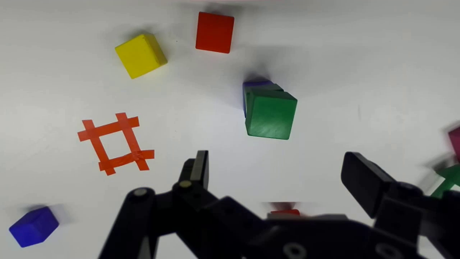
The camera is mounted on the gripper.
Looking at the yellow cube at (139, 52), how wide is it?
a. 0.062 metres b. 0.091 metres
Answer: a
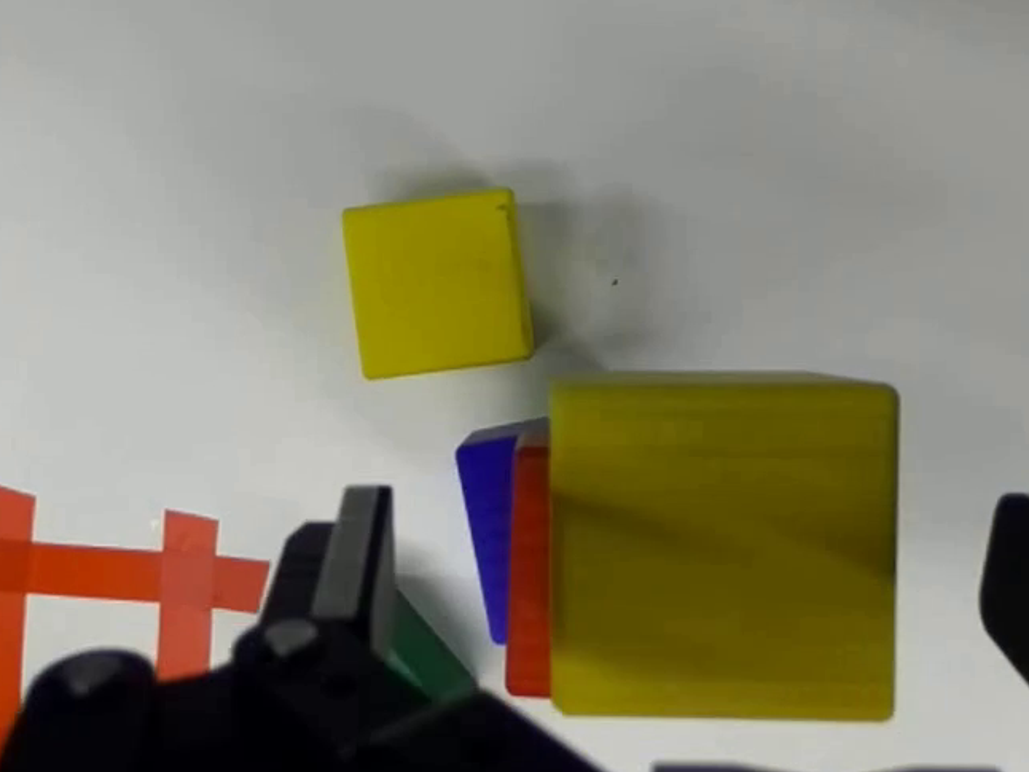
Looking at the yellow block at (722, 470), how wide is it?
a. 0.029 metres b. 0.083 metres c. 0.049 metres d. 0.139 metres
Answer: c
